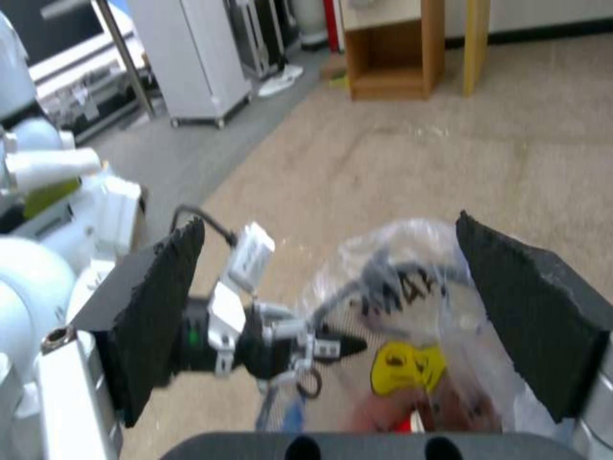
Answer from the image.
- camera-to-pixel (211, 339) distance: 25 cm.
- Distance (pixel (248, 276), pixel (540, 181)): 101 cm.
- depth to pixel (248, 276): 29 cm.
